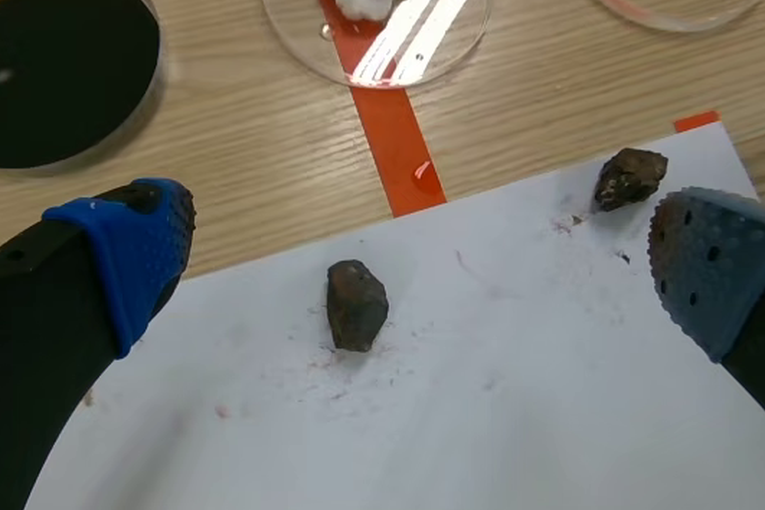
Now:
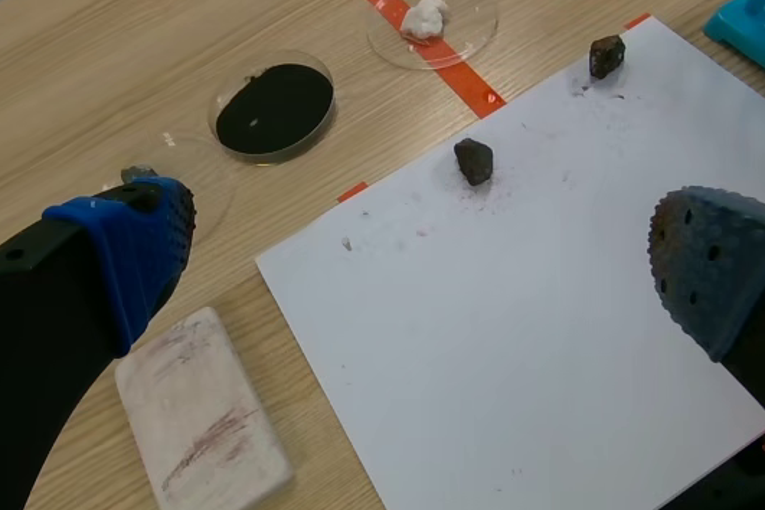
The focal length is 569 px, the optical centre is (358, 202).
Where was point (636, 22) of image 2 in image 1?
[692, 122]
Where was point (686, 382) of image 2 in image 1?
out of view
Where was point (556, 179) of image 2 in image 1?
[476, 381]
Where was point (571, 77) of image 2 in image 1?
[563, 190]
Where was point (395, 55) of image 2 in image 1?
[295, 32]
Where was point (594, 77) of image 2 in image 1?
[598, 204]
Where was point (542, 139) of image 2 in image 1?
[479, 293]
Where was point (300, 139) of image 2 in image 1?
[69, 148]
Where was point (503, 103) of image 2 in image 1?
[441, 198]
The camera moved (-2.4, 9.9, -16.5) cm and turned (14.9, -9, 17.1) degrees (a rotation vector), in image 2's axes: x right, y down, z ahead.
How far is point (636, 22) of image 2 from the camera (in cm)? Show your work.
Same point in image 1: (692, 122)
Lens distortion: small
Corrected for the turn = (692, 122) rotated by (-14.9, 9, -17.1) degrees = (792, 151)
Shift in x = 792 - 636 = 156 px
Pixels from centre = 792 - 358 = 434 px
Depth = (focal length × move right - pixels from centre × move ahead) / shift = (569 × (-2.4) - 434 × (-16.5)) / 156 = (-1365.6 - (-7161)) / 156 = 5795.4 / 156 = 37.1 cm
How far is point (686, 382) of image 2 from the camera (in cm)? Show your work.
Same point in image 1: out of view, so can't triangulate
Depth ≈ 26.0 cm
